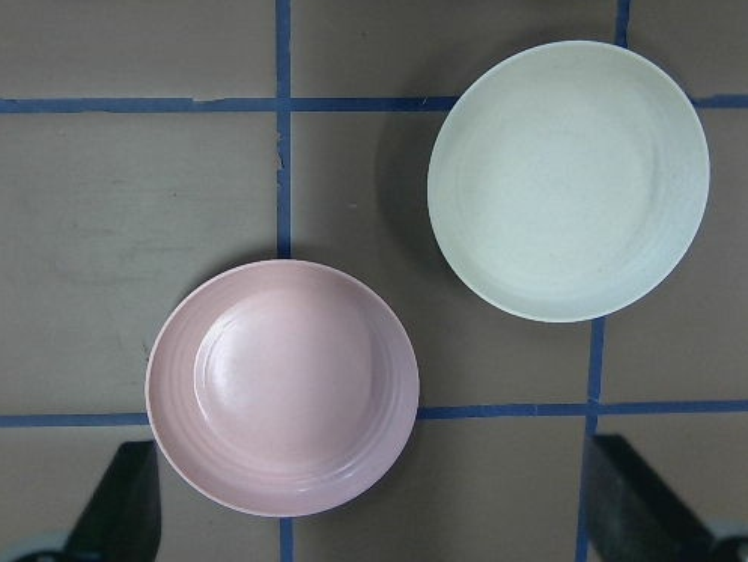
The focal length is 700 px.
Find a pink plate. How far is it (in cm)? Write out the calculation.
Position in the image: (283, 380)
Endpoints: (146, 388), (417, 388)
Size in pixels = 417 - 146 = 271 px
Actual size ≈ 20.0 cm
Depth = focal length · actual size / size in pixels = 700 · 20.0 / 271 = 51.7 cm
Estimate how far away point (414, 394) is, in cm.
51.9
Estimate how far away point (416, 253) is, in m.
0.526
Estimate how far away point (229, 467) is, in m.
0.536
